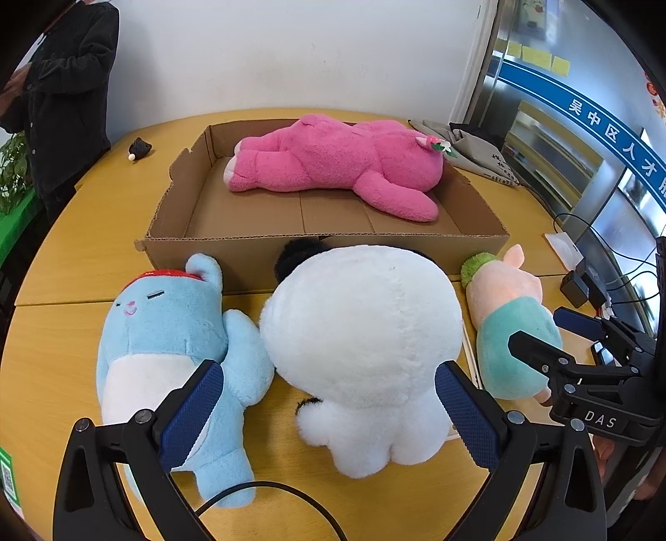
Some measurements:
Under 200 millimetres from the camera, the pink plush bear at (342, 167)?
No
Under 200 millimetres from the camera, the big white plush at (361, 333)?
Yes
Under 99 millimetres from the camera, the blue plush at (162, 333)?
No
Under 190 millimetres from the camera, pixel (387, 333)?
Yes
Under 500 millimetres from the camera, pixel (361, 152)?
Yes
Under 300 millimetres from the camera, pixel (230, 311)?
Yes
